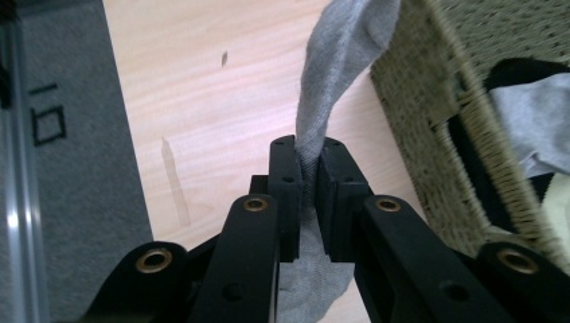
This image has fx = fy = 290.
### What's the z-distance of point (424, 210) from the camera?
26.2 cm.

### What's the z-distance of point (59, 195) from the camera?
94.1 cm.

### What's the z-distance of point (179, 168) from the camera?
28.1 cm.

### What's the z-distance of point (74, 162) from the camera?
96.3 cm.

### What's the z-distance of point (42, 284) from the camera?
88.7 cm.

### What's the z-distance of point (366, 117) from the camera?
28.6 cm.

